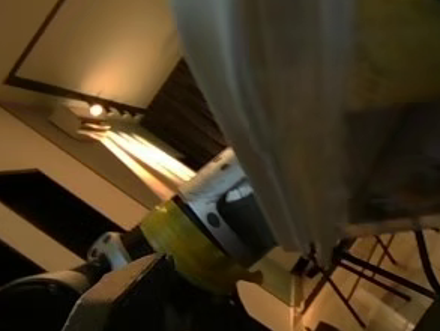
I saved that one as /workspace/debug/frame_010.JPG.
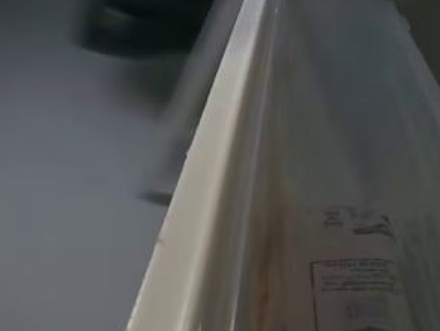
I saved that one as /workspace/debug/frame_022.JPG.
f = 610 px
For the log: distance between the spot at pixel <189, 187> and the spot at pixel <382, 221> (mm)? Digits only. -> 40
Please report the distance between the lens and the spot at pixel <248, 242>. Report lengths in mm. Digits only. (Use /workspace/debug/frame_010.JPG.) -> 321
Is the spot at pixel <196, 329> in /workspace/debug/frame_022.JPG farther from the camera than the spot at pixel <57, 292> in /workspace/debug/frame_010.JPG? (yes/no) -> No.
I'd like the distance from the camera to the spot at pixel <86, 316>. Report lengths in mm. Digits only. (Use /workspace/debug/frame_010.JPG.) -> 88
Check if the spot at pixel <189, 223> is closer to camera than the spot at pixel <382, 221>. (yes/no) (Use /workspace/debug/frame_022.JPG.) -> Yes.
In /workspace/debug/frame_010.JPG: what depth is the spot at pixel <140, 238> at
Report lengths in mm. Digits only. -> 332
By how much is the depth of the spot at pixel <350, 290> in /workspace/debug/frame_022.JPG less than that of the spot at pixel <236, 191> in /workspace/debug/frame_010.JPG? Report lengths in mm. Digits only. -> 221
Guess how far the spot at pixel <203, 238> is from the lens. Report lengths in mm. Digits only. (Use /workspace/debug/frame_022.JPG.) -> 81
